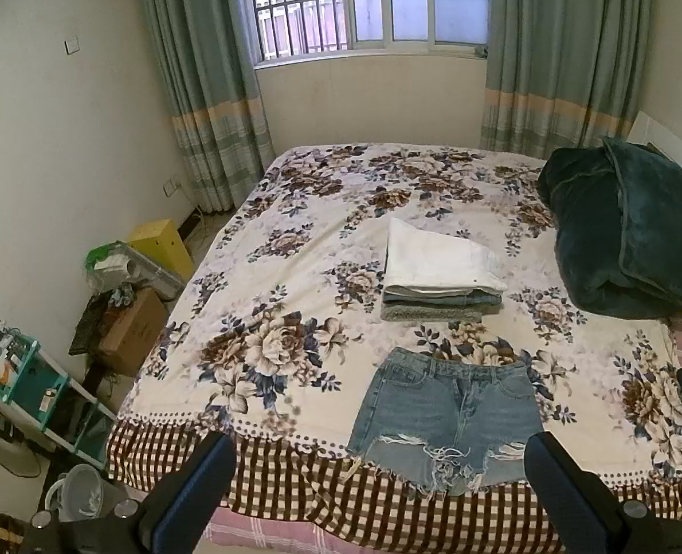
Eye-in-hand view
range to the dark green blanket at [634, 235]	0.753 m
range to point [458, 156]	1.665 m
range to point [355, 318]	0.983 m
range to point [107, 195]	1.677 m
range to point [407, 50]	1.687 m
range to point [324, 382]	0.846 m
